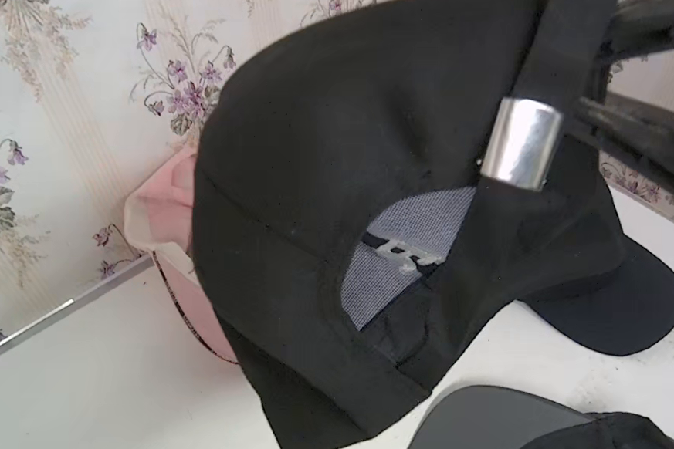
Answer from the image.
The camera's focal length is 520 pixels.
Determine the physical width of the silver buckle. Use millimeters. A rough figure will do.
18
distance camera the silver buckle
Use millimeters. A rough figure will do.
143
